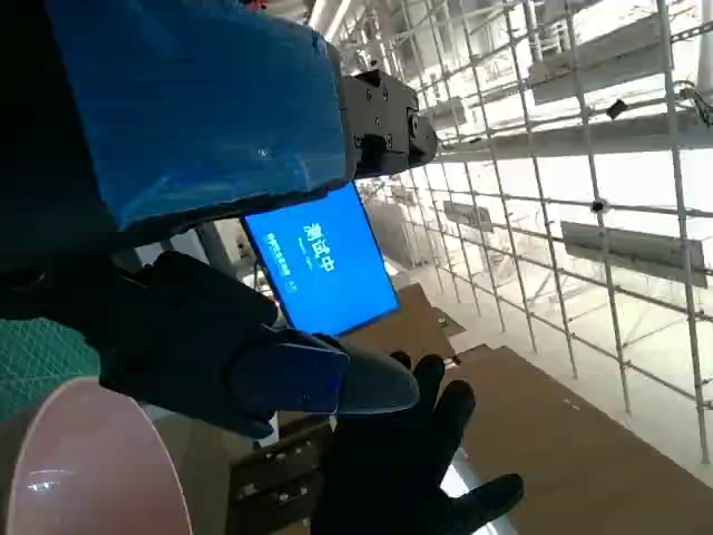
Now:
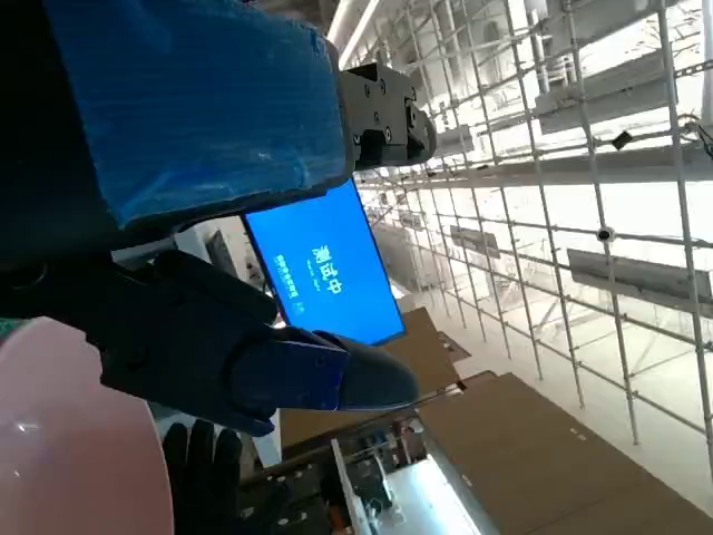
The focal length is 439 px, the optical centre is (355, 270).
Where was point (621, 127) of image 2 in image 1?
[615, 96]
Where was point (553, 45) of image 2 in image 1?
[546, 11]
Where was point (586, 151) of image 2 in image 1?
[580, 121]
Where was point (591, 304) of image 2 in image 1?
[584, 276]
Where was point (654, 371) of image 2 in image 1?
[647, 341]
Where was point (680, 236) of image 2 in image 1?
[673, 206]
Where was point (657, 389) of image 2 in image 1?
[650, 358]
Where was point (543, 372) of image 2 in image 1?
[536, 345]
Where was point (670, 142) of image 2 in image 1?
[665, 109]
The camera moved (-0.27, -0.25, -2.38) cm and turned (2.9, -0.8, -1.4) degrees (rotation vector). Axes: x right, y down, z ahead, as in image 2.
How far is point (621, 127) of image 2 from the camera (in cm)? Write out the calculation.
Same point in image 1: (615, 96)
Lens distortion: small
Corrected for the turn = (615, 96) rotated by (-2.9, 0.8, 1.4) degrees = (622, 126)
Parallax in x = 622 - 621 = 1 px, too small to triangulate
Depth ≈ 289.8 cm
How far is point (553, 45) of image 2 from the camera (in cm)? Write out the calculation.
Same point in image 1: (546, 11)
Lens distortion: small
Corrected for the turn = (546, 11) rotated by (-2.9, 0.8, 1.4) degrees = (554, 43)
Parallax in y = 43 - 45 = -2 px, too small to triangulate
Depth ≈ 323.4 cm
